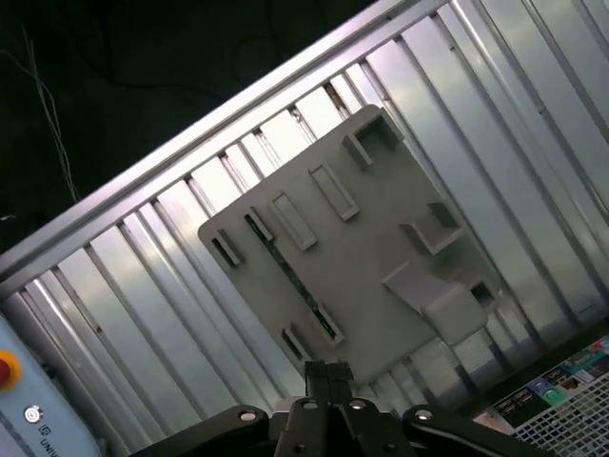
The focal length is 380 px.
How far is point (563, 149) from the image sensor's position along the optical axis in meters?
0.35

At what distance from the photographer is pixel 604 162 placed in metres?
0.35

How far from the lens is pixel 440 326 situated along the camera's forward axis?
0.720 feet

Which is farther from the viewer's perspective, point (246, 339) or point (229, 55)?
point (229, 55)

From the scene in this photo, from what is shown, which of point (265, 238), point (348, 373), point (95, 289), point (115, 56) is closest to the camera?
point (348, 373)

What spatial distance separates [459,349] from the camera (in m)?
0.37

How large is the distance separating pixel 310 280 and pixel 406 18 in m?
0.26

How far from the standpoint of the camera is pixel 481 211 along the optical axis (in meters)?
0.36

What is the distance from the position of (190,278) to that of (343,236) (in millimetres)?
153

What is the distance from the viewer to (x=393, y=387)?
0.37 meters

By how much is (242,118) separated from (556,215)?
0.32m

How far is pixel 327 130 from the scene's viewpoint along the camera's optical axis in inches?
14.00

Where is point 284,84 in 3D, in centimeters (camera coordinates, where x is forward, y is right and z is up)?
(35.7, -1.9, 14.2)

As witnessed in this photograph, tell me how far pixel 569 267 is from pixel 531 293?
4.5 cm

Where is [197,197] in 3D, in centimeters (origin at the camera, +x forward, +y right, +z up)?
(36.3, -10.3, 3.4)

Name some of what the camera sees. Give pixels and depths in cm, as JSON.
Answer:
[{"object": "memory stick", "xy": [290, 278], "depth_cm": 35.6}]

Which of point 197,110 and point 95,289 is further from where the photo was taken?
point 197,110

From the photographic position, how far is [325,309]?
14.08 inches
